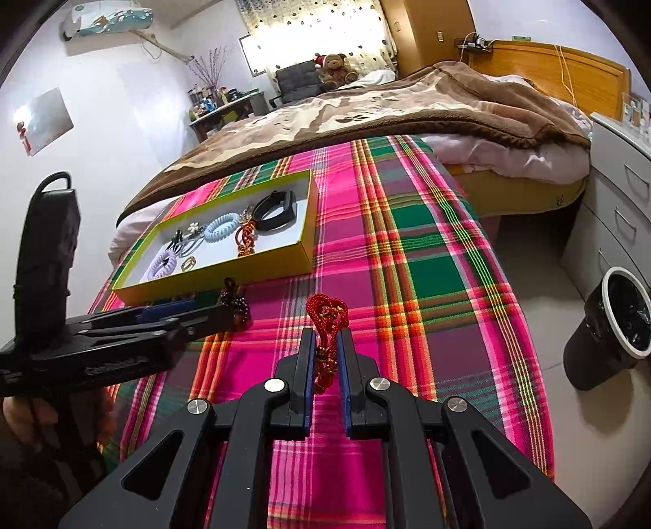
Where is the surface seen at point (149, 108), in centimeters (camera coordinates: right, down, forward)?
(-151.7, -143.4, 142.2)

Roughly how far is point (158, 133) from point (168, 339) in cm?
237.6

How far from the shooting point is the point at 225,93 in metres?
2.048

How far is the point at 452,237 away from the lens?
0.195 m

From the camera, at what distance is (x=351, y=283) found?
19.5 centimetres

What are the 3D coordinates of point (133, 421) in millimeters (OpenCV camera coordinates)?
(-169, 132, 145)

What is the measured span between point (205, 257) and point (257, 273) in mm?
109

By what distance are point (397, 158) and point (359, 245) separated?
189mm

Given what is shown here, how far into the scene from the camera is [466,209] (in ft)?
0.704

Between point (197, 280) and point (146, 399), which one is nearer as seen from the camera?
point (146, 399)

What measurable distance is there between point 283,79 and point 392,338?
108.47 inches

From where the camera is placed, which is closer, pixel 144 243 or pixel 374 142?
pixel 144 243

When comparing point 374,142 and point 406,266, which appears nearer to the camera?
point 406,266

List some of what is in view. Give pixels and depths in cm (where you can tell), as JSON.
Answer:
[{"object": "dark chair", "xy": [296, 80], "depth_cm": 195.0}, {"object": "red knotted cord", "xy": [327, 314]}, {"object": "plaid blanket", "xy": [407, 243], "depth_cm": 20.6}]

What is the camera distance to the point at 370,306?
17.5 cm

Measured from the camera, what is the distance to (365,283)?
19.1cm

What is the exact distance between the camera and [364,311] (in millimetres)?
174

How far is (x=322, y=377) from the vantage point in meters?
0.116
